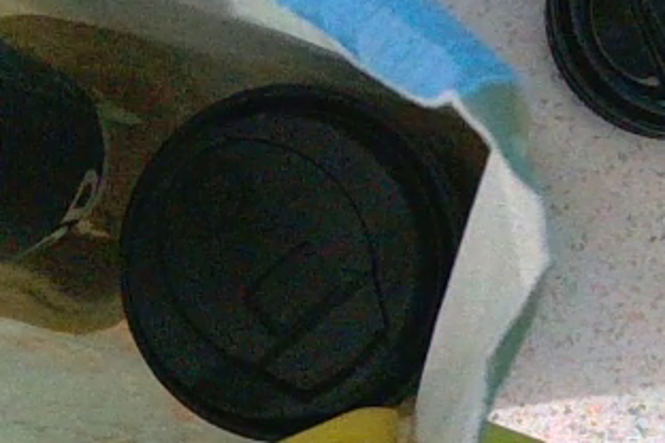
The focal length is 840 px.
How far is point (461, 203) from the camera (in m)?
0.207
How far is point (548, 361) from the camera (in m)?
0.310
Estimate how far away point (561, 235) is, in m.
0.312
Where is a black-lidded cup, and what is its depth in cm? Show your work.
Pixel: (288, 256)
Endpoints: (233, 434), (331, 87)
Size in pixels = sqrt((331 - 233)^2 + (434 - 87)^2) = 361 px
True size ≈ 8.7 cm
Distance from the camera = focal length * true size / size in pixels = 840 * 8.7 / 361 = 20.2 cm
